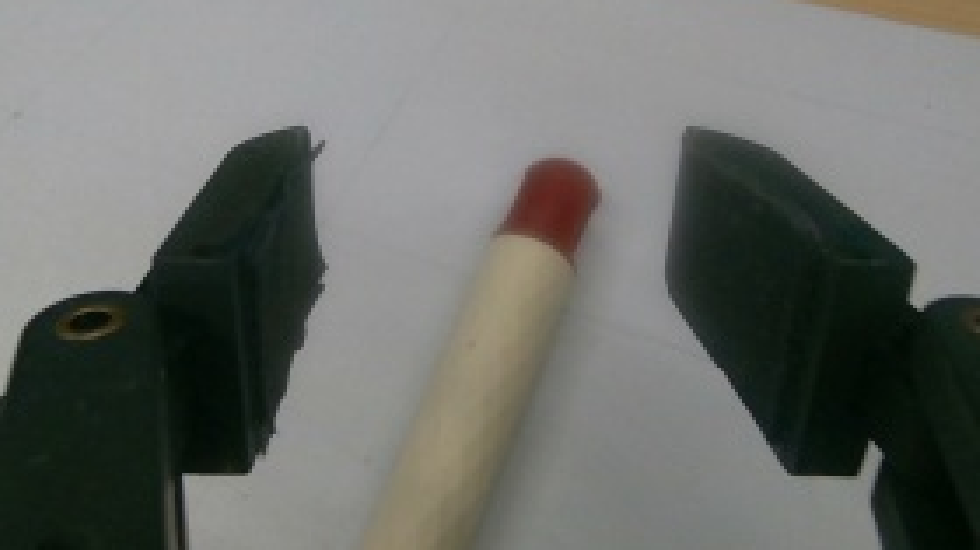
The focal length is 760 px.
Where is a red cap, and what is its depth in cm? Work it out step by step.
Position in the image: (554, 204)
Edge pixels: (521, 190), (585, 218)
Span in pixels = sqrt((585 - 521)^2 + (218 - 190)^2) = 70 px
Real span ≈ 1.8 cm
Distance = focal length * real span / span in pixels = 760 * 1.8 / 70 = 19.5 cm
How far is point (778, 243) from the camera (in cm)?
8.0
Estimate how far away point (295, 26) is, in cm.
28.0
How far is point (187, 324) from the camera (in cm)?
7.3
